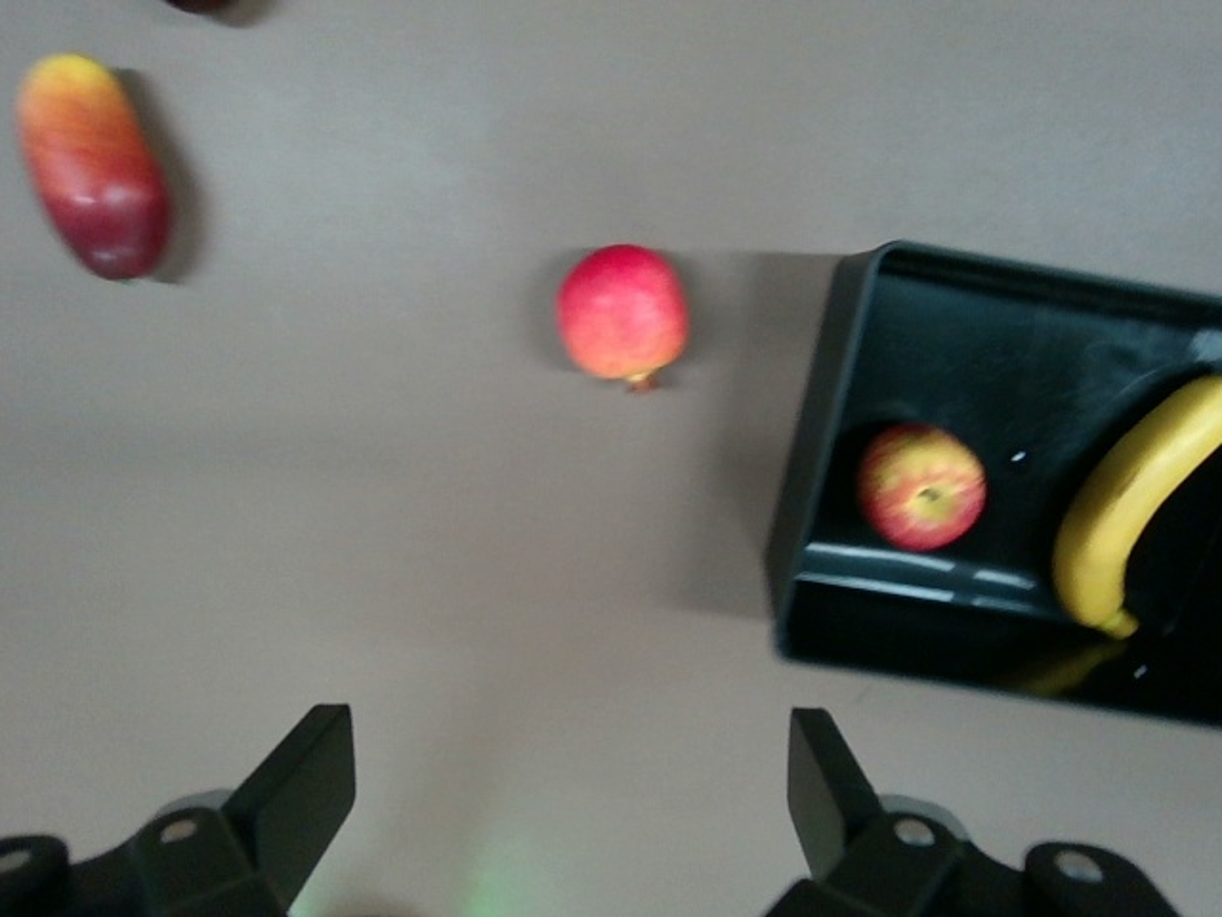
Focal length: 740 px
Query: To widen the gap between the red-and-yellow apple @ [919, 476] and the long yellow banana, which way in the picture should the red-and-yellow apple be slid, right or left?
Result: left
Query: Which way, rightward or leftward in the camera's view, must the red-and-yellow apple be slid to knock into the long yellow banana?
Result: rightward
